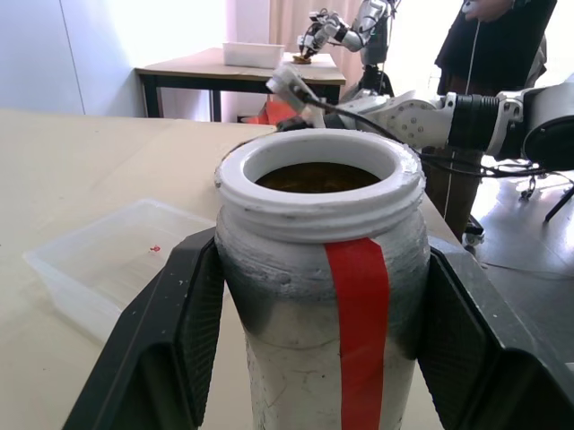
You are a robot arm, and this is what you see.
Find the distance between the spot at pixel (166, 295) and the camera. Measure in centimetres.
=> Around 6.7 centimetres
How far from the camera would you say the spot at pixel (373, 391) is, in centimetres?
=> Around 7.7 centimetres
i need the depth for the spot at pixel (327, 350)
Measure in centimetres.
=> Around 7.0 centimetres
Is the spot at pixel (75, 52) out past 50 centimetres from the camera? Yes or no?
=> Yes
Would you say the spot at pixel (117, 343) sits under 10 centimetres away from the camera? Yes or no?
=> Yes
